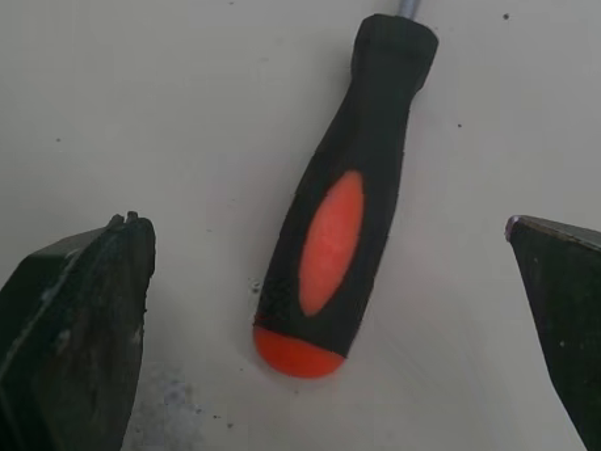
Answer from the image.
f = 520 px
> I want the one farther from the camera, the spot at (431, 138) or the spot at (394, 431).
Options: the spot at (431, 138) | the spot at (394, 431)
the spot at (431, 138)
> Under 0.03 m from the camera, the spot at (112, 407)?
Options: No | Yes
No
> Work out how far the spot at (273, 28) is from the camera's viewpoint.
Options: 0.051 m | 0.149 m | 0.257 m | 0.087 m
0.149 m
> Is the spot at (21, 344) set back farther from the camera than the spot at (579, 354)?
Options: No | Yes
No
